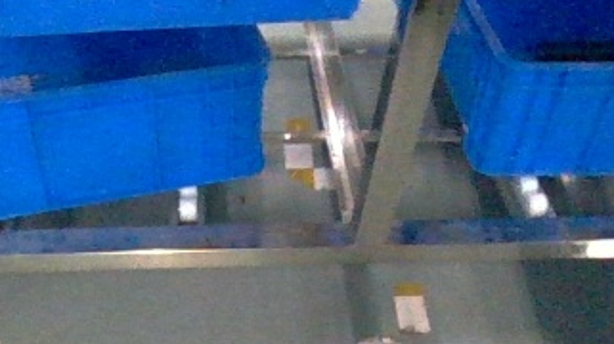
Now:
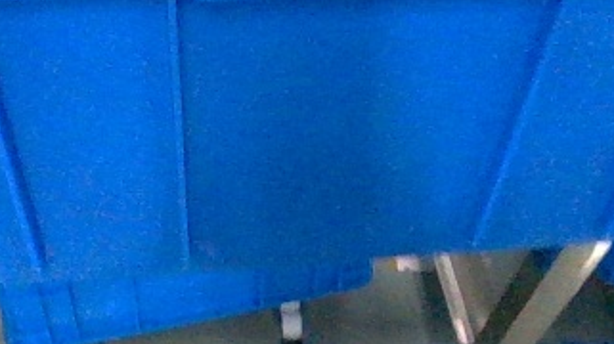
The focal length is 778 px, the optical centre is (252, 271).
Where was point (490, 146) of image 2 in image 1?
out of view
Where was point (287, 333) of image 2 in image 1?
[184, 214]
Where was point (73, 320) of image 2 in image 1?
out of view
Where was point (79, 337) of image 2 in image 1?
out of view
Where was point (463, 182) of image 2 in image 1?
out of view
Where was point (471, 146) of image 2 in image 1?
out of view
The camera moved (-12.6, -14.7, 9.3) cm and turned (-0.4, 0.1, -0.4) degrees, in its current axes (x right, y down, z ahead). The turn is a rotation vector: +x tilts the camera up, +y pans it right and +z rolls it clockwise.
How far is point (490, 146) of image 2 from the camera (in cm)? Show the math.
Match in image 1: out of view, so can't triangulate
Depth by eye ≈ 31.9 cm
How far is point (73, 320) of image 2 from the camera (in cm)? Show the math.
Match in image 1: out of view, so can't triangulate
Depth by eye ≈ 81.7 cm
